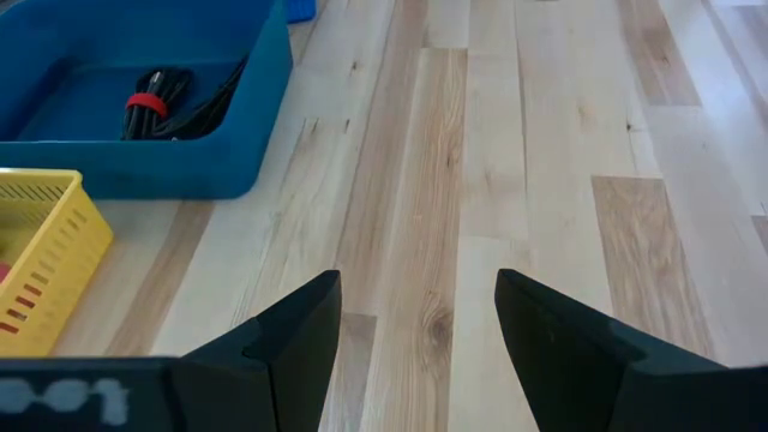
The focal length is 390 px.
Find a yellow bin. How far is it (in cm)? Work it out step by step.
Position in the image: (54, 228)
Edge pixels: (56, 171), (56, 340)
Apparent size = 340 − 171 = 169 px
Actual size ≈ 10.2 cm
Distance = focal length × actual size / apparent size = 390 × 10.2 / 169 = 23.5 cm
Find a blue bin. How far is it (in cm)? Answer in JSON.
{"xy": [81, 46], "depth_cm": 37.8}
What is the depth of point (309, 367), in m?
0.08
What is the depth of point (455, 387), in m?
0.20
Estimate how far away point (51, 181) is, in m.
0.24
